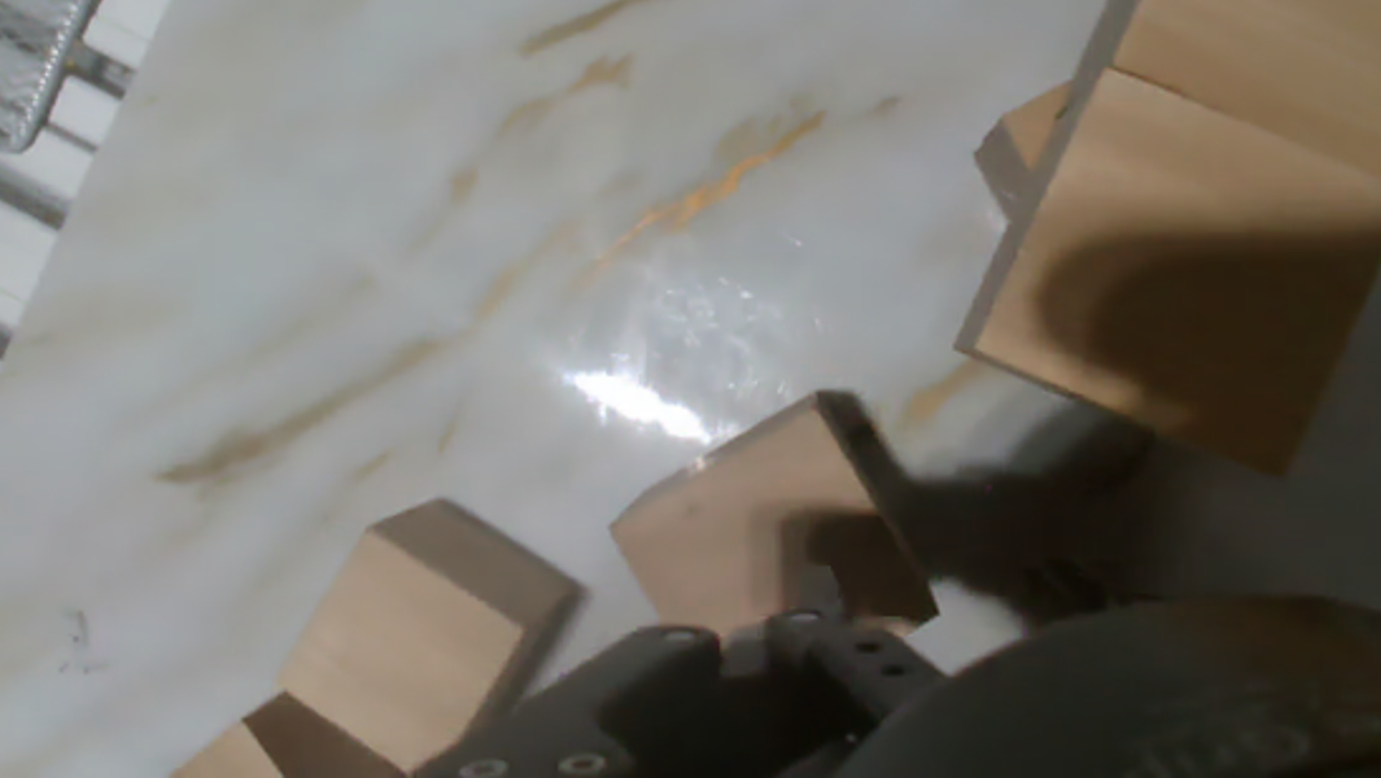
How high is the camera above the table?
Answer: Approx. 33.5 centimetres.
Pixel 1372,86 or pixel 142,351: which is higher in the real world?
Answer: Pixel 1372,86.
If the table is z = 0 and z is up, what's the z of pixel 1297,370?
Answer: Approx. 11.7 centimetres.
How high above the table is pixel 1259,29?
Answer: Approx. 11.7 centimetres.
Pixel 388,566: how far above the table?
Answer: Approx. 4.9 centimetres.
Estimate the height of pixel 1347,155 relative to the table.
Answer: Approx. 11.7 centimetres.
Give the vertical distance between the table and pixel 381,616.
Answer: Approx. 4.9 centimetres.
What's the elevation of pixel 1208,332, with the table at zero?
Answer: Approx. 11.7 centimetres.
